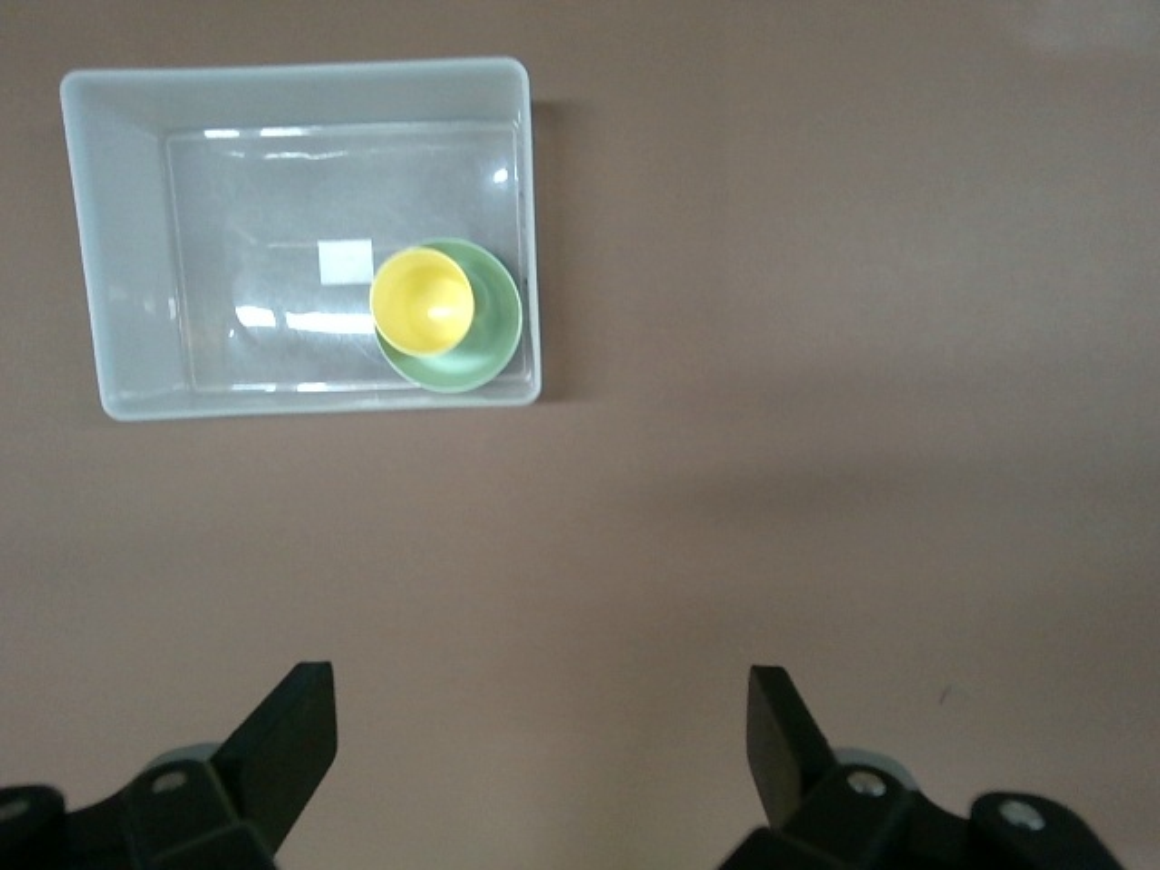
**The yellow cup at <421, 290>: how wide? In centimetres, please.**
7.2

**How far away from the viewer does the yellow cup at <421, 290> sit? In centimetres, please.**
50.8

